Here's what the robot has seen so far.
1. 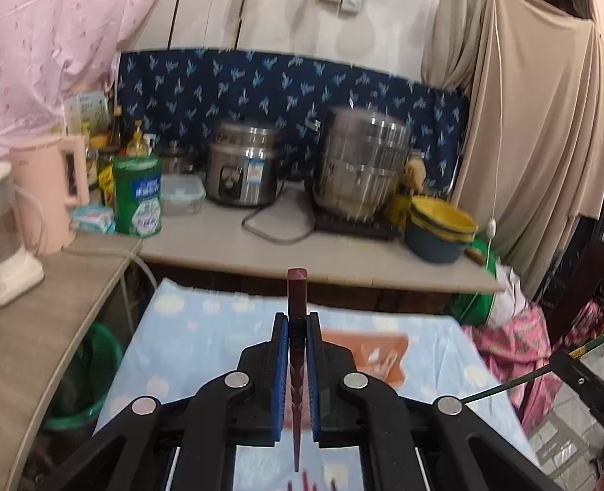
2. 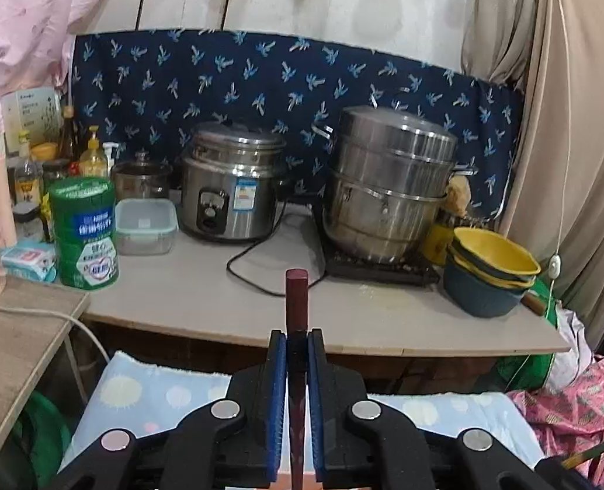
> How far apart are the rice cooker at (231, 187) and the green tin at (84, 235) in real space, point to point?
0.337 m
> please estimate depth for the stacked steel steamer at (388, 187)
0.705 m
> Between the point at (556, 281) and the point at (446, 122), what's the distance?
0.750 m
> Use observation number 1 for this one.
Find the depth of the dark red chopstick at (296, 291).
0.116 m
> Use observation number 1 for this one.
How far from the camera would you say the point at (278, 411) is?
0.069 m
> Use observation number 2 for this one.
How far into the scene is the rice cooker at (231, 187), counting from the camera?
0.763 m
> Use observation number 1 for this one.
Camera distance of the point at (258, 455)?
0.319 m
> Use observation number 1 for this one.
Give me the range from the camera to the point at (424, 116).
1.077 m
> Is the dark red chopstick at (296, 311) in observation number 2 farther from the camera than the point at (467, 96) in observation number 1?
no
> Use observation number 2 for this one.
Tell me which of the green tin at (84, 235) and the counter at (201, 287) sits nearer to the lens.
the green tin
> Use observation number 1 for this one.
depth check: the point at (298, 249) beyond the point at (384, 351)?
yes
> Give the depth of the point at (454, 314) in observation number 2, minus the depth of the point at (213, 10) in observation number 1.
-0.166 m
